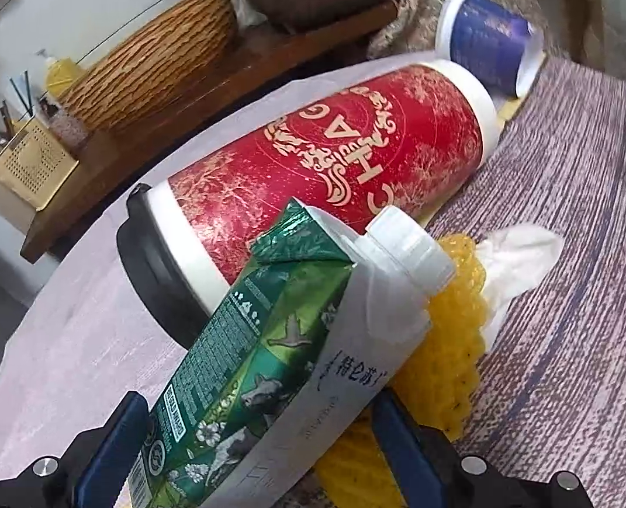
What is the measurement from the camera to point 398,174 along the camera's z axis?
0.448 feet

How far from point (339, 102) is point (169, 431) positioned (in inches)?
5.38

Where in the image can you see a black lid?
(160, 275)

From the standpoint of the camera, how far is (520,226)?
0.15 m

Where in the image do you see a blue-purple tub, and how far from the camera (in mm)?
(488,42), 194 mm

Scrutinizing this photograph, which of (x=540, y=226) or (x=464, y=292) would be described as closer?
(x=464, y=292)

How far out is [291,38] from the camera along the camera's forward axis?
19.47 inches

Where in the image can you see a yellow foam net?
(441, 364)

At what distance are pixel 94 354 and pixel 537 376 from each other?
0.26m

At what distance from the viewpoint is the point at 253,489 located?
0.278 ft

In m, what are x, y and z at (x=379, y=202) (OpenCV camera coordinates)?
(0.026, -0.020, 0.136)

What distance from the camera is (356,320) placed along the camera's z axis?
0.08 m

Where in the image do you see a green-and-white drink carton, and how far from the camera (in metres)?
[260, 364], 0.076 metres

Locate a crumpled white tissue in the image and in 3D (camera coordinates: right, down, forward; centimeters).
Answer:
(517, 258), at (9.0, -0.1, 13.9)

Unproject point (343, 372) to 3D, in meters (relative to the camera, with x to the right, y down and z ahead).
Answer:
(0.008, 0.028, 0.083)

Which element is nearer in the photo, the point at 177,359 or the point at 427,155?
the point at 427,155

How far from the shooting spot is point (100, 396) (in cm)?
18.6

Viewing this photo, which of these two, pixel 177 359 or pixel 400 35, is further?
pixel 400 35

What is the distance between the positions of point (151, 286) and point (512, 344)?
0.472ft

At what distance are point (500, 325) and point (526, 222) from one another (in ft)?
0.20

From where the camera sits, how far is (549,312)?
0.13 meters

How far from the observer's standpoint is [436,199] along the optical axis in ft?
0.52
